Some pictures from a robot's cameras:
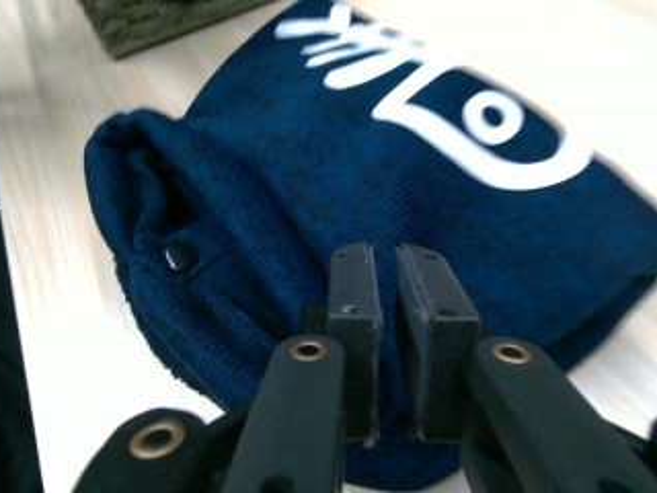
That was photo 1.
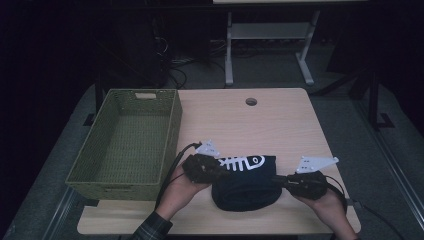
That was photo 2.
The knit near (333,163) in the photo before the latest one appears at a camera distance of 137 mm.
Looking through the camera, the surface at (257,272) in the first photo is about 121 mm away.
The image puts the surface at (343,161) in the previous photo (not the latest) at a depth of 137 mm.
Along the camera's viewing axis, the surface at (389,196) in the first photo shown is 132 mm out.
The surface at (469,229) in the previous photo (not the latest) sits 134 mm from the camera.
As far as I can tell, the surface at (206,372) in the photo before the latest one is 113 mm from the camera.
